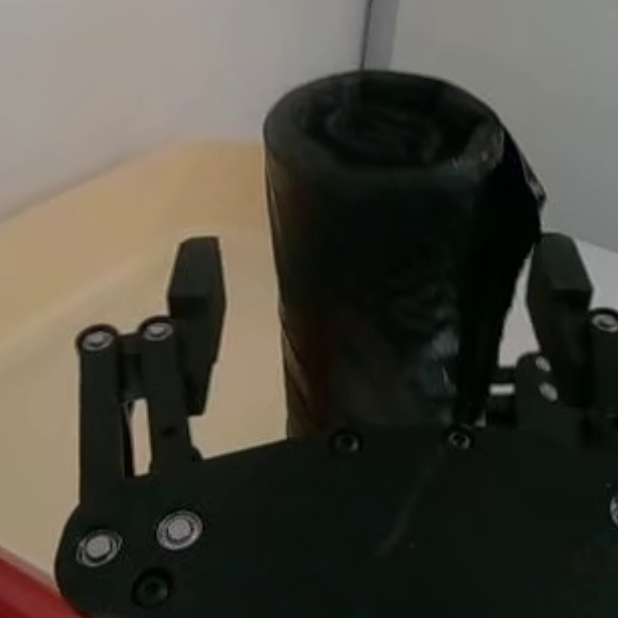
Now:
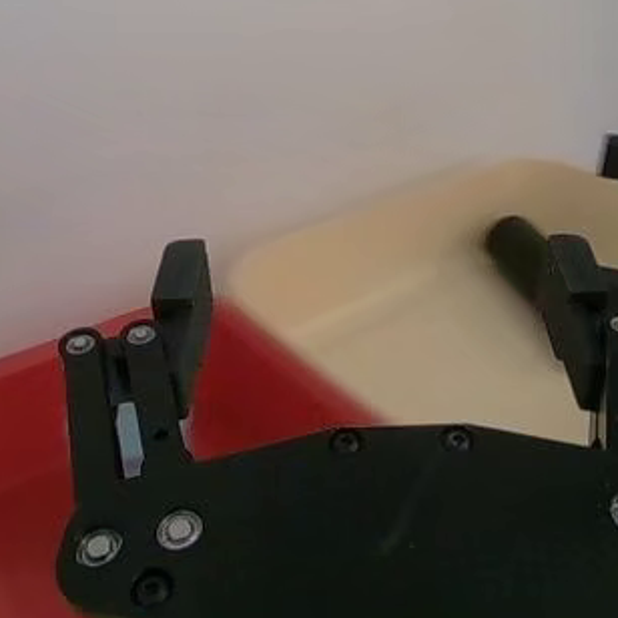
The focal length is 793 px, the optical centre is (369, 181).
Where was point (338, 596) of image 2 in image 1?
on the gripper
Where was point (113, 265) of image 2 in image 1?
out of view
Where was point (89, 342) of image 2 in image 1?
on the gripper
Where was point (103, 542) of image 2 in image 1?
on the gripper
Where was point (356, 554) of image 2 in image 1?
on the gripper
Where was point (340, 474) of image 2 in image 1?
on the gripper
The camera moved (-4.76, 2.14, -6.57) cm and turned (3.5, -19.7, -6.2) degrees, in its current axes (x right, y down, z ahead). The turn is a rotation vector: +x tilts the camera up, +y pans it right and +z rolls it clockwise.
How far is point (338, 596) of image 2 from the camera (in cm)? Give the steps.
Match in image 1: it moves with the camera, so can't triangulate
Depth by eye ≈ 9.5 cm
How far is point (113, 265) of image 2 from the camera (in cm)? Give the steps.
Match in image 1: out of view, so can't triangulate
Depth by eye ≈ 49.2 cm
